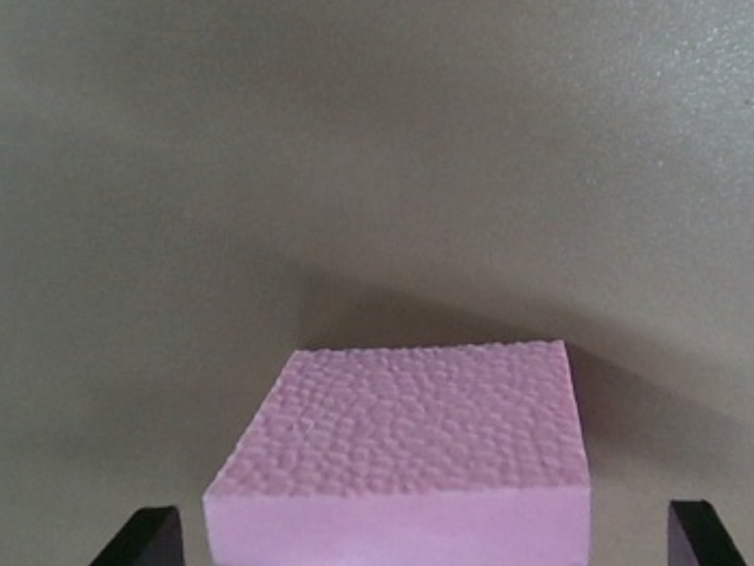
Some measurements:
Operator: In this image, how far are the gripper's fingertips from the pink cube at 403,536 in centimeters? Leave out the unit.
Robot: 5.0
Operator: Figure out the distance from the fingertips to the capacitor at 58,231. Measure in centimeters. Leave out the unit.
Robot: Can't see any capacitor.
